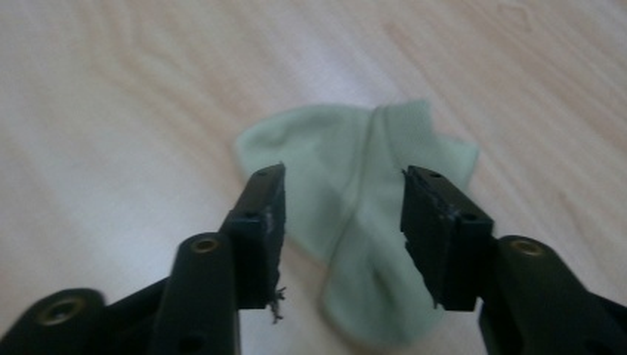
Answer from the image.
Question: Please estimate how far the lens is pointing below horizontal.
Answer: ~76 degrees

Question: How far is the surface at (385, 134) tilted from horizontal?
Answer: ~1 degree

